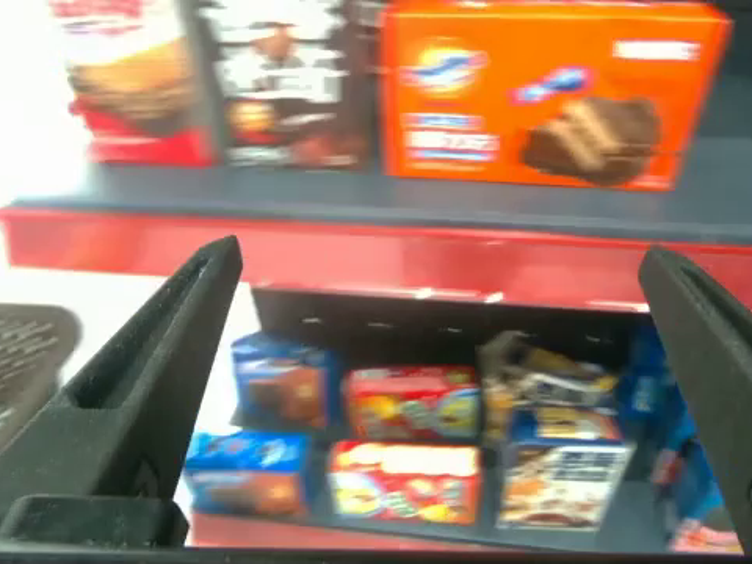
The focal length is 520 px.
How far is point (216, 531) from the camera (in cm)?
54.9
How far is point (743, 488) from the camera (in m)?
0.09
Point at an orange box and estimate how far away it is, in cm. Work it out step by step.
Location: (544, 93)
Opposite edges: (382, 93), (703, 95)
Span in pixels = √((703 - 382)² + (95 - 93)²) = 321 px
True span ≈ 17.0 cm
Depth = focal length · true span / span in pixels = 520 · 17.0 / 321 = 27.5 cm
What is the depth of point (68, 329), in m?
0.30
